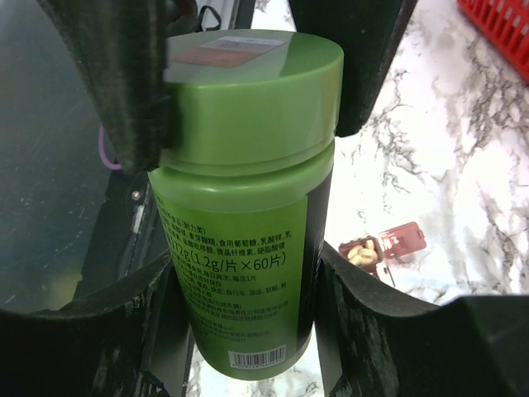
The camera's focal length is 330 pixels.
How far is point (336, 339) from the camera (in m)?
0.09
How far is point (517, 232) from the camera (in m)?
0.32
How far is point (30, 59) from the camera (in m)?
0.57
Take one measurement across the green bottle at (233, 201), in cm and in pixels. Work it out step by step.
Physical size ≈ 4.3 cm
Opposite edges: (155, 191), (325, 213)
Size in the image = √((325 - 155)² + (213 - 191)²) = 171 px
